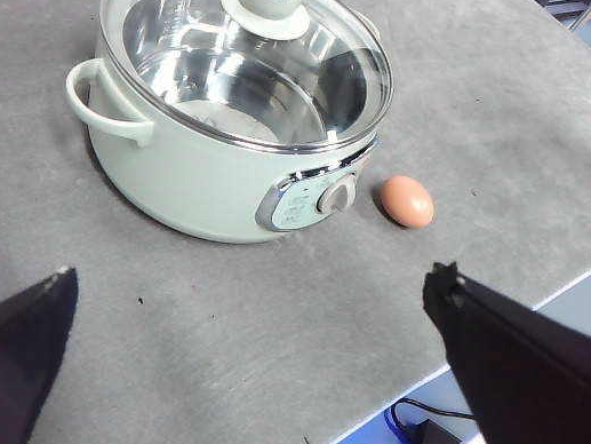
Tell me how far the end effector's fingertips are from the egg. 15.7 in
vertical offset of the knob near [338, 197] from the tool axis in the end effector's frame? down 3.3 in
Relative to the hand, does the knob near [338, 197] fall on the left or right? right
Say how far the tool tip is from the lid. 16.4 in
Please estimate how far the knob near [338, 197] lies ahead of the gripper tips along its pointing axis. 10.1 in
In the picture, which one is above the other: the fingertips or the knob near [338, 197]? the knob near [338, 197]
